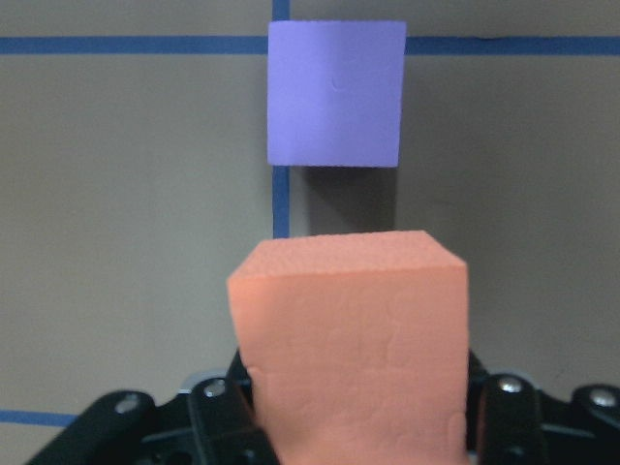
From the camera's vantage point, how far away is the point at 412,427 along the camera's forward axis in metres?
0.118

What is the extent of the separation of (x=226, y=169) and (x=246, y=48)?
0.227 ft

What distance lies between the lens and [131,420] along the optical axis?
0.101 meters

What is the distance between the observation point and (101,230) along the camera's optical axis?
0.272 m

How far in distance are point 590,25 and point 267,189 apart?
0.200 meters

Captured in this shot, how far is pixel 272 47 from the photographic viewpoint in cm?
20.6

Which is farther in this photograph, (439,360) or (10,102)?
(10,102)

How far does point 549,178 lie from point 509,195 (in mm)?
25

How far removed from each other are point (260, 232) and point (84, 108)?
126 mm

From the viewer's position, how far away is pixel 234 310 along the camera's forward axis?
0.381 ft

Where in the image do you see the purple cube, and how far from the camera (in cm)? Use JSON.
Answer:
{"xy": [336, 94], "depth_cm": 20.4}

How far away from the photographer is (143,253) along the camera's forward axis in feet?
0.891

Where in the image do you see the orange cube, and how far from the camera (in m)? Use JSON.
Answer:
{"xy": [354, 339], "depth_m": 0.116}

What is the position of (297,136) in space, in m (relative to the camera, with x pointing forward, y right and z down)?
(0.208, -0.008, -0.044)

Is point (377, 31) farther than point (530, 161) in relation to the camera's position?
No

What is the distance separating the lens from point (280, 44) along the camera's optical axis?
20.5 cm

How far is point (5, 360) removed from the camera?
0.287 meters

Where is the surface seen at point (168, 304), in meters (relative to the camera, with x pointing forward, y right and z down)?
(0.274, -0.090, 0.045)

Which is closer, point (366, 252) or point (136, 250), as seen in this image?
point (366, 252)
